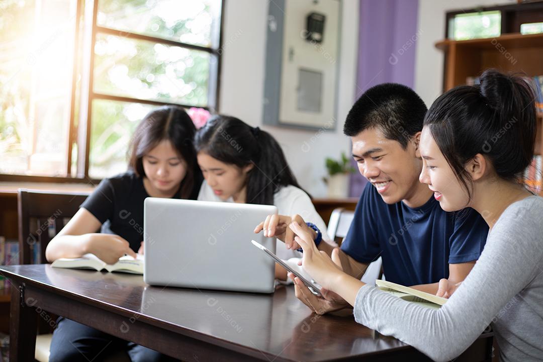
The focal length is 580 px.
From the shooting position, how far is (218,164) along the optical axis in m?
1.99

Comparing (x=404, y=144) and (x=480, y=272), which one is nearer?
(x=480, y=272)

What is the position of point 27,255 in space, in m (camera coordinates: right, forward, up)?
(-0.80, 1.91, -0.25)

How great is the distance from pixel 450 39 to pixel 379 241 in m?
2.62

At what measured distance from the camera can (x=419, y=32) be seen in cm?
444

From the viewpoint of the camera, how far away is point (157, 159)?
2084 mm

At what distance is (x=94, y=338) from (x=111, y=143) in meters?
2.00

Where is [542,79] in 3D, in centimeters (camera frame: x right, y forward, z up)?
(168, 361, 63)

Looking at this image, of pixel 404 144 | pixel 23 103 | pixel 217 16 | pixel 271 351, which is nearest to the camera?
pixel 271 351

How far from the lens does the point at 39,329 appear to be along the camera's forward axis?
2.05 meters

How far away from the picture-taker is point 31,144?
3156 mm

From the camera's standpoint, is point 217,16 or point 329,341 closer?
point 329,341

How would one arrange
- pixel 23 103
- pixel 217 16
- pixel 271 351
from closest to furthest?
1. pixel 271 351
2. pixel 23 103
3. pixel 217 16

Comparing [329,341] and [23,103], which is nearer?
[329,341]

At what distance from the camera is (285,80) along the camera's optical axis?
4.04 metres

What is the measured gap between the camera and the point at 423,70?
175 inches

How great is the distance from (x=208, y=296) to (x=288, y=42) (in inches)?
117

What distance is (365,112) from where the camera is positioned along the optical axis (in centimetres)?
150

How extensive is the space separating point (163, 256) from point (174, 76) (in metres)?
2.47

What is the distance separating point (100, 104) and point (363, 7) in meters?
2.18

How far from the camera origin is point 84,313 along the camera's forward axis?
1.28 m

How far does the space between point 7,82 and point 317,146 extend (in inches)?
83.5

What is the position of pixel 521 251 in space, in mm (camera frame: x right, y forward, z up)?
(431, 1005, -122)
